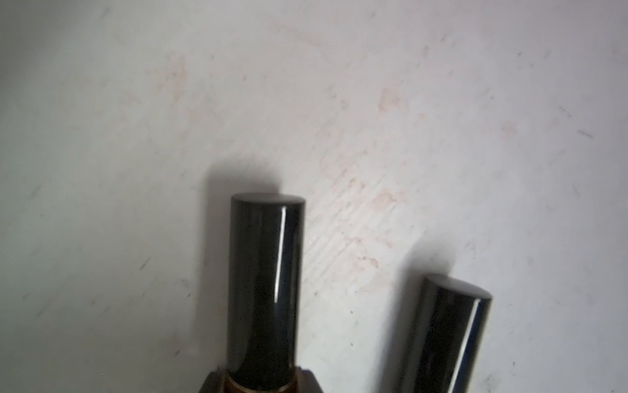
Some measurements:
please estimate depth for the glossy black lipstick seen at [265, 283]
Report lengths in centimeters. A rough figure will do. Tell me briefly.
The camera sees the glossy black lipstick seen at [265, 283] at a depth of 7cm.
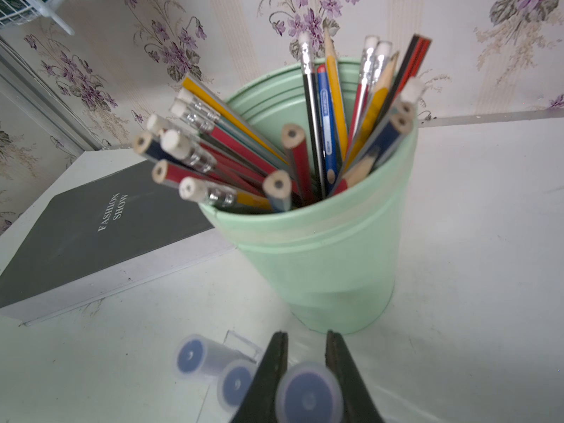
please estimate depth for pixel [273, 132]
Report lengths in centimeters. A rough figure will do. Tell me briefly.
The camera sees pixel [273, 132] at a depth of 16cm.
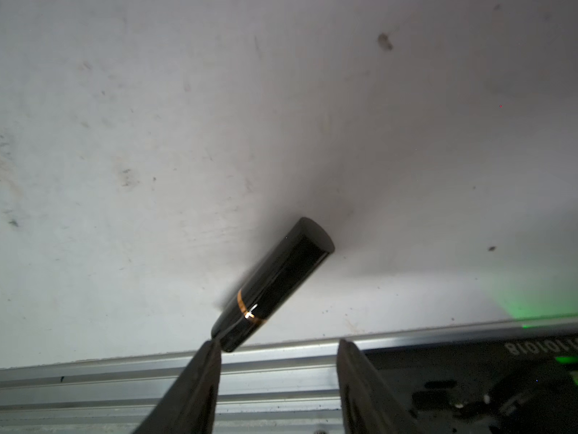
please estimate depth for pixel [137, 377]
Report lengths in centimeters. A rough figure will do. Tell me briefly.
The camera sees pixel [137, 377] at a depth of 18cm.
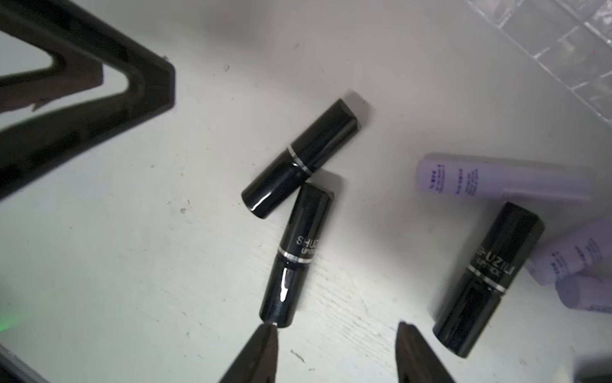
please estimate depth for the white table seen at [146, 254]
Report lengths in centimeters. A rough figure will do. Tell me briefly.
The camera sees the white table seen at [146, 254] at a depth of 20cm.
